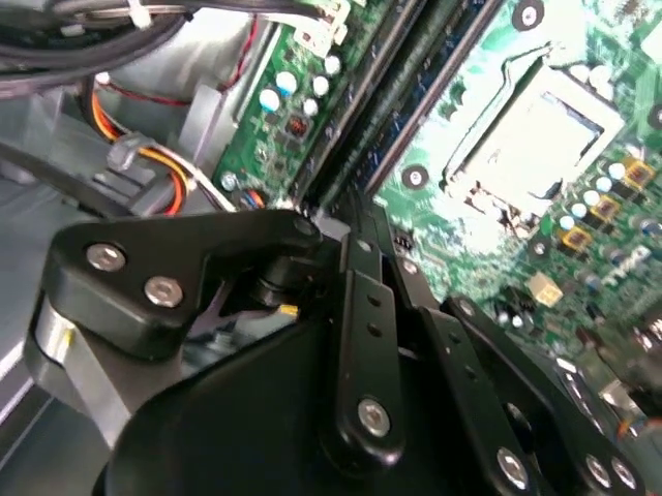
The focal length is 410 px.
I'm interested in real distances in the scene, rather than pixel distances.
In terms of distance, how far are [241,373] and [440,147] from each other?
14.4 cm

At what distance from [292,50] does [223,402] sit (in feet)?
0.458

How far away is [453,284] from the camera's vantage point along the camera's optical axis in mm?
216

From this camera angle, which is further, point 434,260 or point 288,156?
point 434,260

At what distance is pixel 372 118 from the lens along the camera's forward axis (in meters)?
0.171

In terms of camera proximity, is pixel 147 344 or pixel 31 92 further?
pixel 31 92

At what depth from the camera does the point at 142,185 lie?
0.195m

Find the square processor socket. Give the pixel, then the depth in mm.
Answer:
(537, 140), 172 mm

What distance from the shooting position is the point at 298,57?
15.9 centimetres

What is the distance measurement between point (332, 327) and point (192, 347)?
19.0 cm

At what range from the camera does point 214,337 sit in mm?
247

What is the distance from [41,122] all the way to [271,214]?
3.43 inches

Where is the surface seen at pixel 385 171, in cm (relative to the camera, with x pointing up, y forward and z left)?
(3.3, 18.0, -2.4)

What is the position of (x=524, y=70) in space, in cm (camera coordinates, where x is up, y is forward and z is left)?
(7.0, 16.3, -7.8)

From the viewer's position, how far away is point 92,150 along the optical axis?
0.173 metres

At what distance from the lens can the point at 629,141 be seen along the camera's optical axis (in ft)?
0.578

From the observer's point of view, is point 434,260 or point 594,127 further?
point 434,260

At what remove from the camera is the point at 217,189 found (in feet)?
0.625
